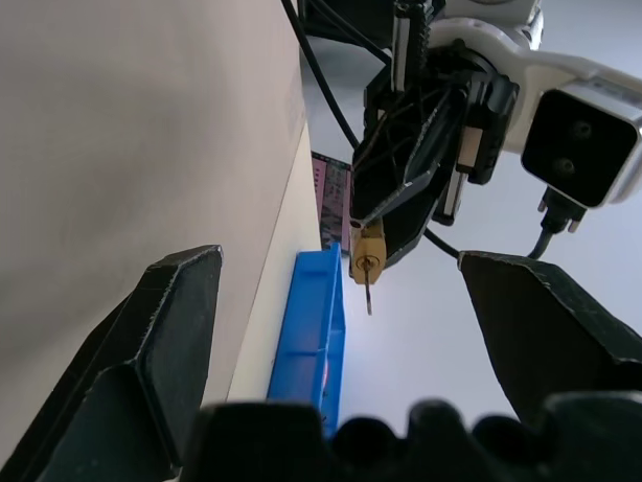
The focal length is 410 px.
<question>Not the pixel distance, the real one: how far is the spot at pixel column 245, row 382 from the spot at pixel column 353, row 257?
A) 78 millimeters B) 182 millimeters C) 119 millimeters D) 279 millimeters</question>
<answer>D)</answer>
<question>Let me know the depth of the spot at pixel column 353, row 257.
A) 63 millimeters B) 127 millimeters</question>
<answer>B)</answer>
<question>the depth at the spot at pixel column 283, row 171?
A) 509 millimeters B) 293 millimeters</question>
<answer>A)</answer>
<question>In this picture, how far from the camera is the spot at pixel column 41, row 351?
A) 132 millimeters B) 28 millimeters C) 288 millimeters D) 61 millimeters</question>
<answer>A)</answer>
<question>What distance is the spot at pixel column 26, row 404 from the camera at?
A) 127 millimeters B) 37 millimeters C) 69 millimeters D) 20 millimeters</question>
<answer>A)</answer>
